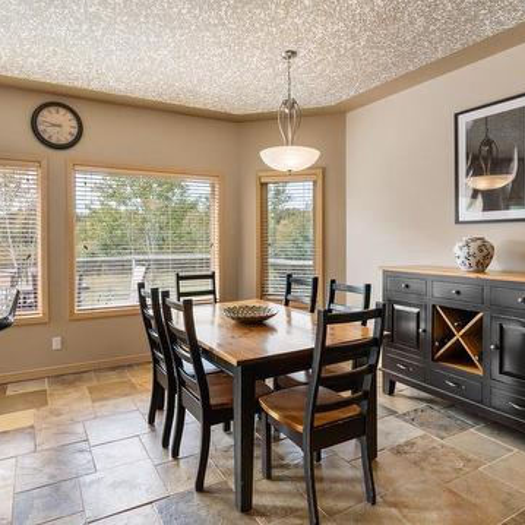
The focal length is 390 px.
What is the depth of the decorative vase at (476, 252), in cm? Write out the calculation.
Edge pixels: (453, 254), (494, 254)
Real size ≈ 29.0 cm
Apparent size = 494 - 453 = 41 px
Depth = focal length * real size / apparent size = 390 * 29.0 / 41 = 275.9 cm
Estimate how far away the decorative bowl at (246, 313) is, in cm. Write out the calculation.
Edge pixels: (223, 313), (276, 313)
Real size ≈ 36.1 cm
Apparent size = 276 - 223 = 53 px
Depth = focal length * real size / apparent size = 390 * 36.1 / 53 = 265.6 cm
